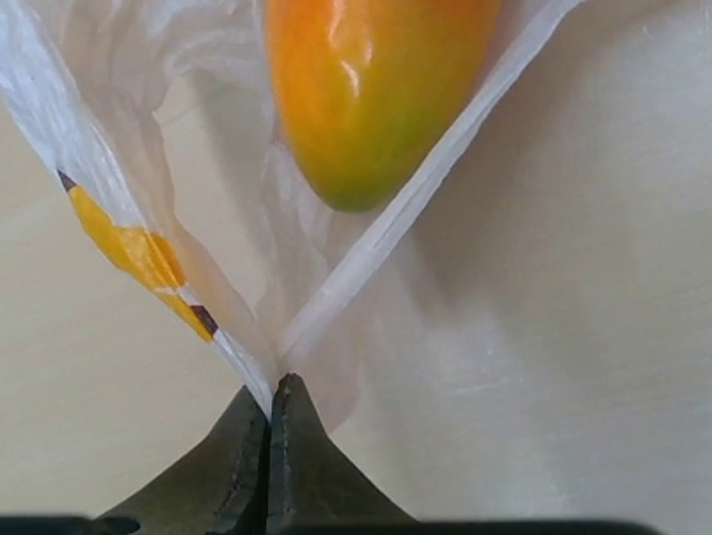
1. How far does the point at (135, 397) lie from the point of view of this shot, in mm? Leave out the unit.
262
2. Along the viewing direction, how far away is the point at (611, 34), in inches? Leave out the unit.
7.2
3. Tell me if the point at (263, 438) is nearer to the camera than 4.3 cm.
no
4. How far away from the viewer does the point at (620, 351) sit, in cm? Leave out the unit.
19.3
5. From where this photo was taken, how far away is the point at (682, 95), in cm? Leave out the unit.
17.8
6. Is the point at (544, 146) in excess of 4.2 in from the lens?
yes
